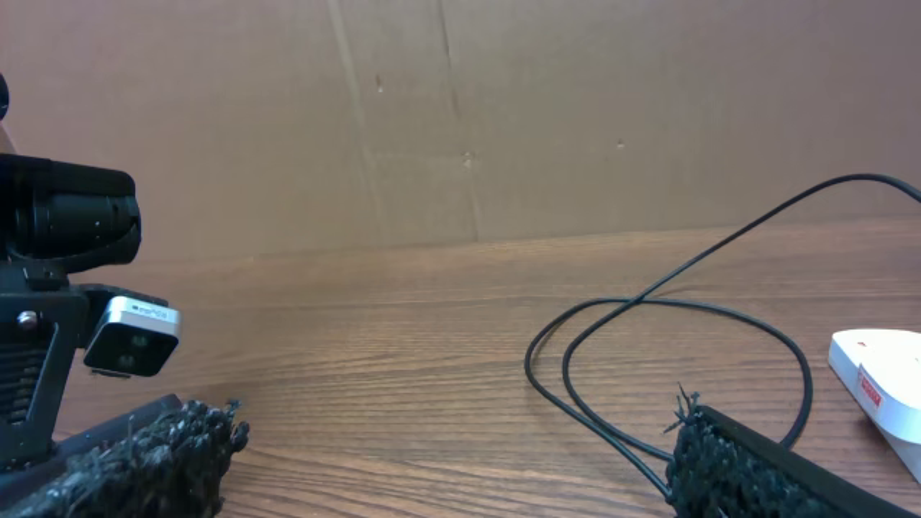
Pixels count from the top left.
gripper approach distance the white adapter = 17.2 centimetres
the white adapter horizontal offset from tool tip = right: 26.4 centimetres
